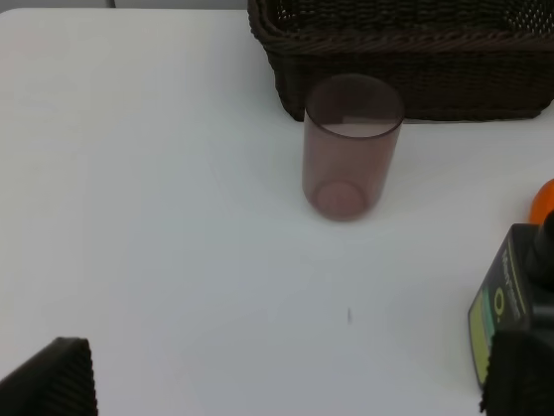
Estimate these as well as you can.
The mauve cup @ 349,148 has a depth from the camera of 399 millimetres.
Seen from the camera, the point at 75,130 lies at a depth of 528 millimetres.
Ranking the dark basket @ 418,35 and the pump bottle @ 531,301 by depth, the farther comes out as the dark basket.
